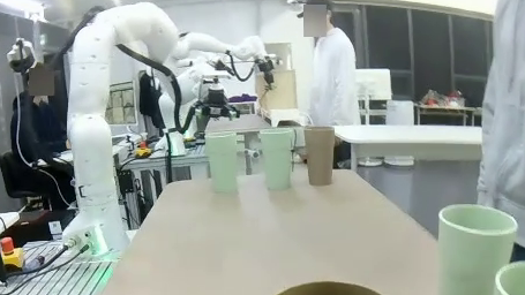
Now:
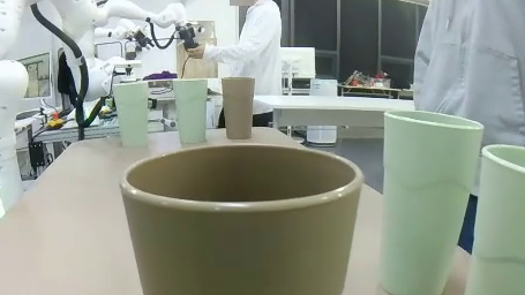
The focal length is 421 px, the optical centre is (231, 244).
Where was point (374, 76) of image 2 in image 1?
[448, 95]
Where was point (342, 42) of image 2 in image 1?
[415, 61]
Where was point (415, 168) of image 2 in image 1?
[463, 263]
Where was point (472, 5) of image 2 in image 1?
out of view
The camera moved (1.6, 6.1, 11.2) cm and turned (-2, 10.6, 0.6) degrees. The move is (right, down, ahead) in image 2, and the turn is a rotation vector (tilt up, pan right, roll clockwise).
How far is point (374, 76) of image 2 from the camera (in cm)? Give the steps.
Match in image 1: (448, 95)
Lens distortion: too large to triangulate
Estimated depth ≈ 500.5 cm
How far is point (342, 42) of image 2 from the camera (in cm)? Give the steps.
Match in image 1: (415, 61)
Lens distortion: too large to triangulate
Estimated depth ≈ 477.8 cm
